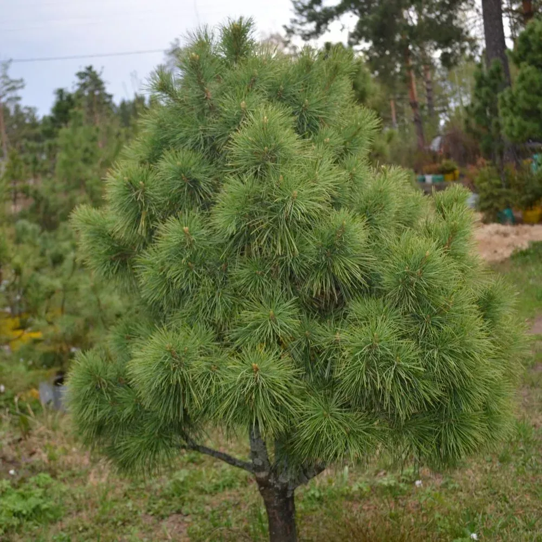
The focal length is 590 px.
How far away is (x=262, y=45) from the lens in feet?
7.99

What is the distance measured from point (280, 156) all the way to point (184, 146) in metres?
0.47

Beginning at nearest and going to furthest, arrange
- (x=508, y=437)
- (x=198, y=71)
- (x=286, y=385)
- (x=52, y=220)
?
(x=286, y=385), (x=198, y=71), (x=508, y=437), (x=52, y=220)

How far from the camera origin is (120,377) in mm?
2438

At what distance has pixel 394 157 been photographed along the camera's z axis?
1639 cm

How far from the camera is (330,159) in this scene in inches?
88.7

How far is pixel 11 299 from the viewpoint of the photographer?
668 centimetres

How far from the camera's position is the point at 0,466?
4.45 metres

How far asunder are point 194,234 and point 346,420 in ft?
2.71

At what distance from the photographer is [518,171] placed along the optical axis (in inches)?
410

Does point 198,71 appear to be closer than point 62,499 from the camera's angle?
Yes

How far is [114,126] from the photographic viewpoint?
14977 millimetres

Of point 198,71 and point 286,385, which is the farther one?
point 198,71

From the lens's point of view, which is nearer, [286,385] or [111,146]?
[286,385]

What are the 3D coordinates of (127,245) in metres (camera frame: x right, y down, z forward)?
(-0.59, -0.10, 2.45)

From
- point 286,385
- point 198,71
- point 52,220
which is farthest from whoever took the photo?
point 52,220

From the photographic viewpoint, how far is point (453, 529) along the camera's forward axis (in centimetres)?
290

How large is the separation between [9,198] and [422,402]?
5.99 m

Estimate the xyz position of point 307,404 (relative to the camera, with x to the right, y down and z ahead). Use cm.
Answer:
(12, 44, 198)

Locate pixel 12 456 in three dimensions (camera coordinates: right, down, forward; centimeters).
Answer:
(-206, 147, 473)

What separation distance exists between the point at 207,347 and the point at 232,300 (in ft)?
0.62

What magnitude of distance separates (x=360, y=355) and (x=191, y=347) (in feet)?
1.84

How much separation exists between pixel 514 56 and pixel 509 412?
7.52 m
